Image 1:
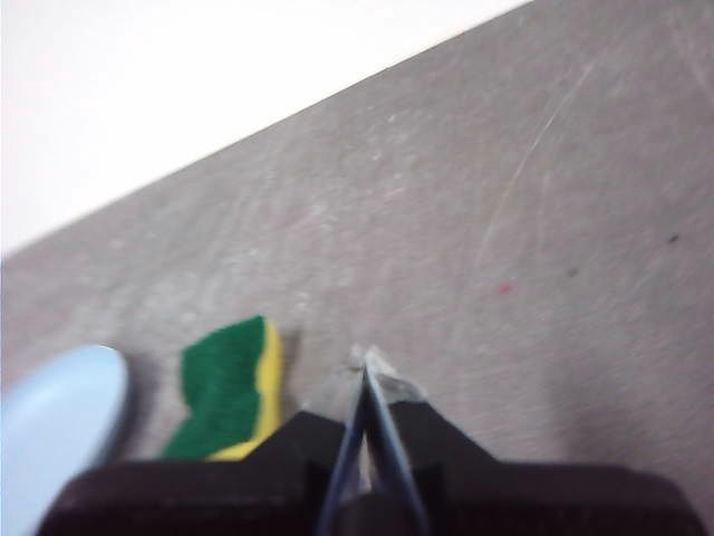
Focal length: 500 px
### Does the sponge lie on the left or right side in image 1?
left

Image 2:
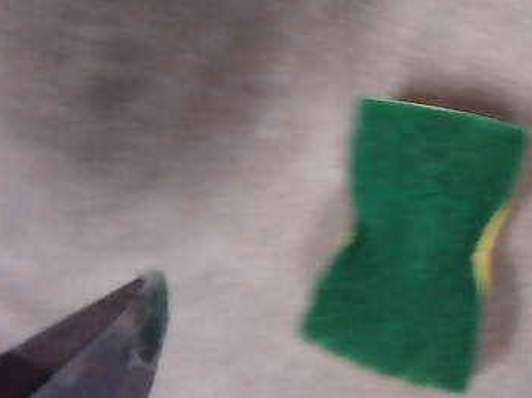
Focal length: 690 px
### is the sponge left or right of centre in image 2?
right

